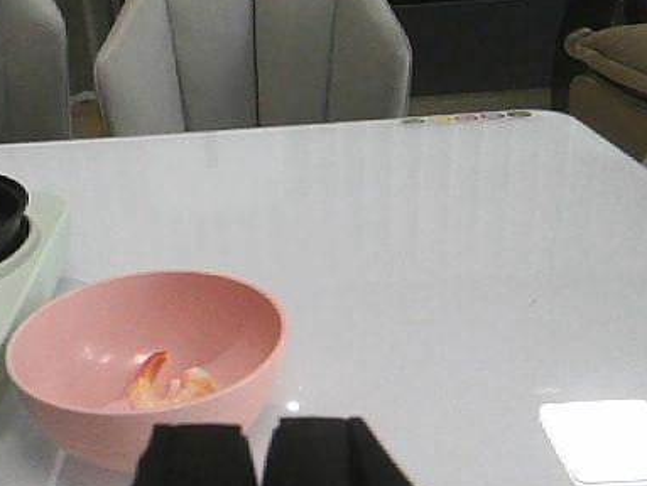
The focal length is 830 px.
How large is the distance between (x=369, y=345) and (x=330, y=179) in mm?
283

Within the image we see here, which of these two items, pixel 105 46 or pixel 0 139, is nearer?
pixel 105 46

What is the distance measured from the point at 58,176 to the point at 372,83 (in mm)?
597

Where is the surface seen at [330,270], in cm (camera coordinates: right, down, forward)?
(0.5, 1.9, 58.0)

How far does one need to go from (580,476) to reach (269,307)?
16.1cm

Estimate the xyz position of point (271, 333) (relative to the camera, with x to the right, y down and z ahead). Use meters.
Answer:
(-0.026, 0.044, 0.407)

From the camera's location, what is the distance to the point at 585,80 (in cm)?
165.8

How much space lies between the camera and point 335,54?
1286 millimetres

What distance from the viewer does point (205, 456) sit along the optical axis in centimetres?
10.2

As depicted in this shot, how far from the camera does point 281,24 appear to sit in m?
1.312

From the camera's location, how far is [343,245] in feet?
2.025

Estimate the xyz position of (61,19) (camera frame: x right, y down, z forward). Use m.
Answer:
(-0.515, -0.441, 1.609)

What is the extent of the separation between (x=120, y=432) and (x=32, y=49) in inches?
57.17

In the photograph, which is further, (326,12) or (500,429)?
(326,12)

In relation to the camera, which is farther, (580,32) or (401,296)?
(580,32)

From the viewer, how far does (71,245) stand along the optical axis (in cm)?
62.5

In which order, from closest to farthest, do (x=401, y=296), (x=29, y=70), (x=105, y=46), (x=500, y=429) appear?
(x=500, y=429), (x=401, y=296), (x=105, y=46), (x=29, y=70)

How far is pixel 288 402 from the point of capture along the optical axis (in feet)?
1.441

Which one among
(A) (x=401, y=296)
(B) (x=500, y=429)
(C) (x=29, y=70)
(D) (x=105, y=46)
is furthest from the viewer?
(C) (x=29, y=70)

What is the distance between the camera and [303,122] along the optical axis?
4.359 ft

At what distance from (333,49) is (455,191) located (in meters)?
0.639

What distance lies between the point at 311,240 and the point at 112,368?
0.756ft

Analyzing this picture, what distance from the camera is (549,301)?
53.7cm
